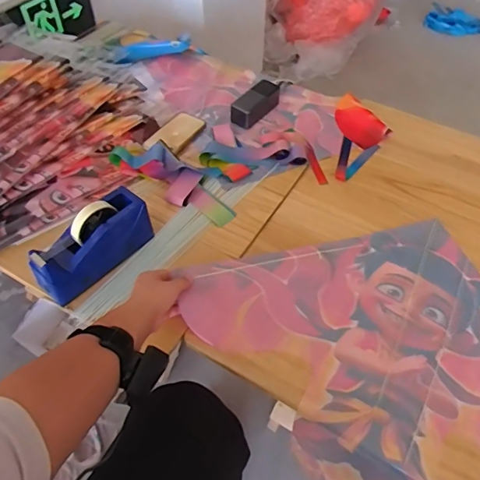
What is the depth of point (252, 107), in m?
1.040
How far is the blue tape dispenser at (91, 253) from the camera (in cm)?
77.0
